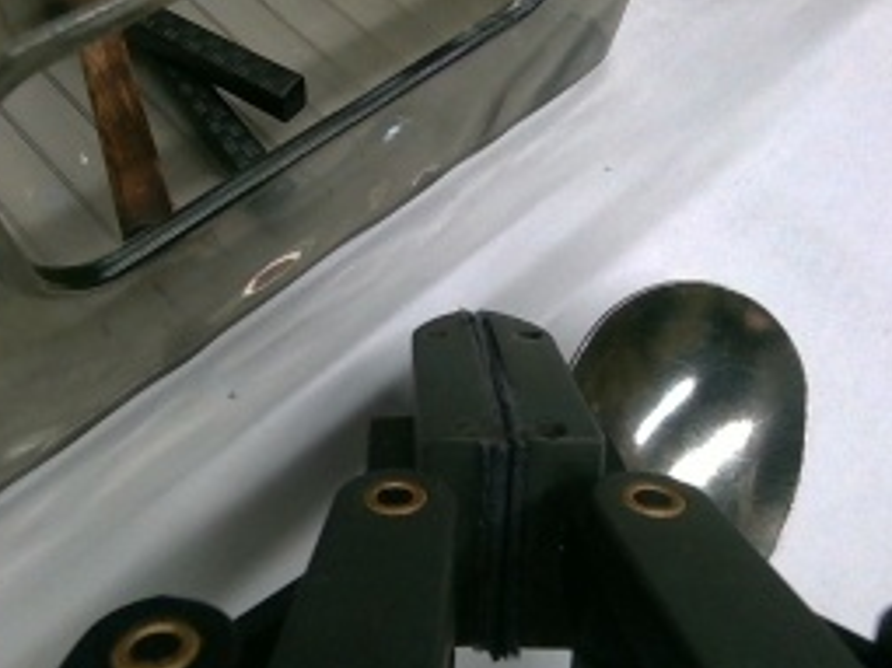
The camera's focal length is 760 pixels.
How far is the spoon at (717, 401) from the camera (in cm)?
8.8
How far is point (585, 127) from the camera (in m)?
0.143
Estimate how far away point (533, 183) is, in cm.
13.6
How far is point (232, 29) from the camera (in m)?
0.146
